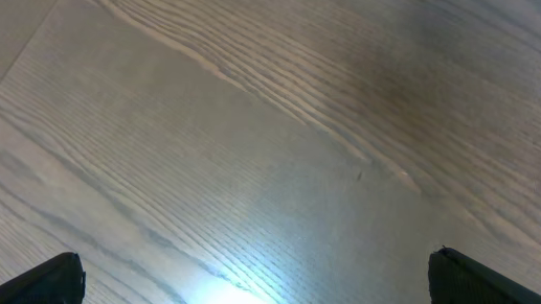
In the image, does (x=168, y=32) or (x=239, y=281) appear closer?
(x=239, y=281)

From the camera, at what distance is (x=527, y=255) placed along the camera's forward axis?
0.334 m

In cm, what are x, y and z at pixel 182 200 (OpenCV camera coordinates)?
(-10.0, 5.5, 38.6)

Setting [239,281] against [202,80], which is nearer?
[239,281]

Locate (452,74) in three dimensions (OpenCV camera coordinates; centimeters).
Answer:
(19.7, -8.4, 36.7)

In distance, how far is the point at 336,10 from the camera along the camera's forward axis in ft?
1.291

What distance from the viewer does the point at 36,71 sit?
43.5 centimetres

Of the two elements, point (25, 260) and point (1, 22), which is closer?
point (25, 260)

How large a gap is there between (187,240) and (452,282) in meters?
0.332

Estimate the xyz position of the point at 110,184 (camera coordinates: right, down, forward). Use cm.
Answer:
(-19.0, 3.8, 40.0)

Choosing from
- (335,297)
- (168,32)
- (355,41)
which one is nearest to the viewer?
(335,297)

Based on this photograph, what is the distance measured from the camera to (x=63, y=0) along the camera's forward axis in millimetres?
445

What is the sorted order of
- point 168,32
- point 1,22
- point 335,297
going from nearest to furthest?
point 335,297 → point 168,32 → point 1,22

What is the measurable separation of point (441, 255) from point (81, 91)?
0.449m

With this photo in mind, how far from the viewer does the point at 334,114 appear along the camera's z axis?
377mm

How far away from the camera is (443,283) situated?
8.9cm

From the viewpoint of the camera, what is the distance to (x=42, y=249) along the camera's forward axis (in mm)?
401

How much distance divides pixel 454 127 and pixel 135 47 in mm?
384

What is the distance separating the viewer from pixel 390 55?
378 millimetres

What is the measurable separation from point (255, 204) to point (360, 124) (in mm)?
144

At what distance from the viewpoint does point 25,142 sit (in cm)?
42.3

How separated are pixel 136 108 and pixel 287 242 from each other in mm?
239

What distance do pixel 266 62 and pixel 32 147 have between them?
1.021ft
